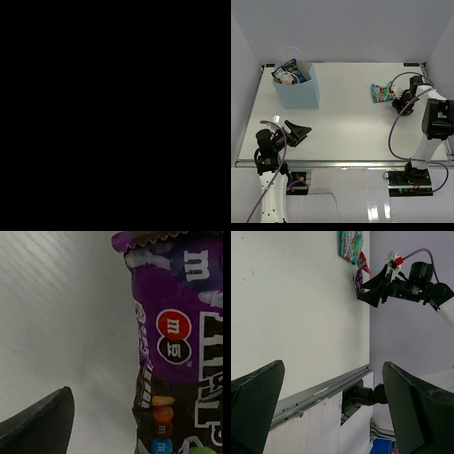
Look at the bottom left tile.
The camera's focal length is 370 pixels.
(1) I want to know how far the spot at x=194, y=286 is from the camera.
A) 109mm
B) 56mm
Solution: A
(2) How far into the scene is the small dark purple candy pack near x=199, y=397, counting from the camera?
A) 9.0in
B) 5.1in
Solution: B
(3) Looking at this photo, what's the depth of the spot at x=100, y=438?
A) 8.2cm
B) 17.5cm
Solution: B
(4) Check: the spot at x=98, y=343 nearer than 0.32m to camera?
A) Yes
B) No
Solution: A
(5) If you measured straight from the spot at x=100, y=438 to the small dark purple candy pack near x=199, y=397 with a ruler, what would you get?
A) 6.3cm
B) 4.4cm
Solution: A
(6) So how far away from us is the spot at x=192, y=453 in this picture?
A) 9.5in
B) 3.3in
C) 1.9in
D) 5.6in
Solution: D
